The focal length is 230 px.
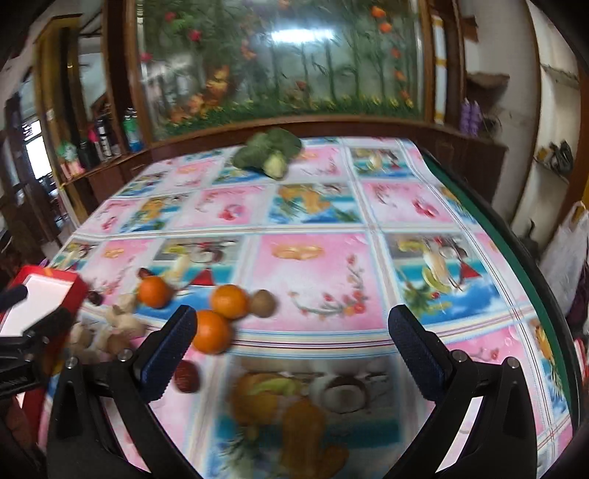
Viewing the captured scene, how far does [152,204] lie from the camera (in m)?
0.371

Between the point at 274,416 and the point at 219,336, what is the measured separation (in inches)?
2.63

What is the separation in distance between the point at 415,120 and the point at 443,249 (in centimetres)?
116.6

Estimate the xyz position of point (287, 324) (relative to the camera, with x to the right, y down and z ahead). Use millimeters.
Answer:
(-3, 64, 169)

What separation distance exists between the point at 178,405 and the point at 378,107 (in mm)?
1371

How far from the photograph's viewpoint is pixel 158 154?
3.843 ft

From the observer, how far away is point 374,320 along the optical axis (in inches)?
6.45

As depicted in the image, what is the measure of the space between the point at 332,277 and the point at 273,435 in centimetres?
14.2

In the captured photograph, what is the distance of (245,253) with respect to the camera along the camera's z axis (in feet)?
0.786

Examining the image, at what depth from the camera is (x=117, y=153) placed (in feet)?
3.799

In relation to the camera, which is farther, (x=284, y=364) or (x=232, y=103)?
(x=232, y=103)

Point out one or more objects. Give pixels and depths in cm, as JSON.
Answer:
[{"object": "oranges", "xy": [212, 332], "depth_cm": 13.9}]

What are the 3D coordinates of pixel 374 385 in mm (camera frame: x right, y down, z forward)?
(56, 96, 122)

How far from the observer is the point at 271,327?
0.169 m

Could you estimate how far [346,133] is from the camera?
1058 millimetres

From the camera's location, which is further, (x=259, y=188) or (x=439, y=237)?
(x=259, y=188)

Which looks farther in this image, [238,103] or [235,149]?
[238,103]

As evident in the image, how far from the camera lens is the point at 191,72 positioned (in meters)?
0.924
